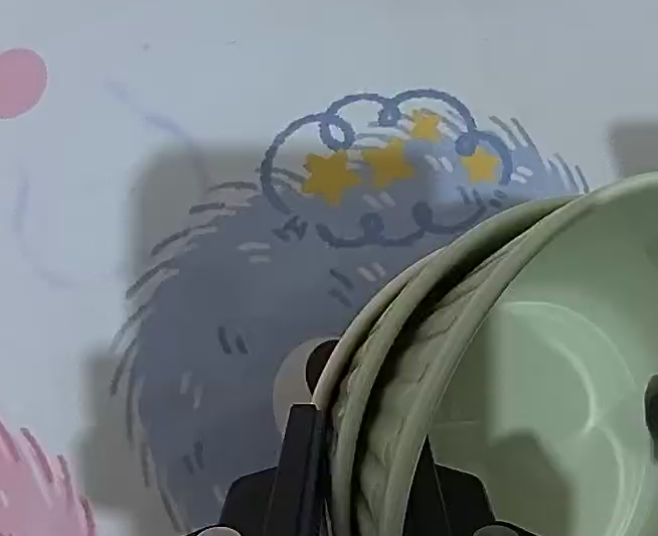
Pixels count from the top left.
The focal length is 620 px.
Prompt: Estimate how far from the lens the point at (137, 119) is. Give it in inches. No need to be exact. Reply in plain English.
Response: In this image, the depth of the point at (137, 119) is roughly 7 inches.

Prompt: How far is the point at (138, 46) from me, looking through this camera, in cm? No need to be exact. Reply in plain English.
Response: The point at (138, 46) lies at roughly 19 centimeters from the camera.

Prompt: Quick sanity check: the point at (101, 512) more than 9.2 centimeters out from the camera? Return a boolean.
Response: True

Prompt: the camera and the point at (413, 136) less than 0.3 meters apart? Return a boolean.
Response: True

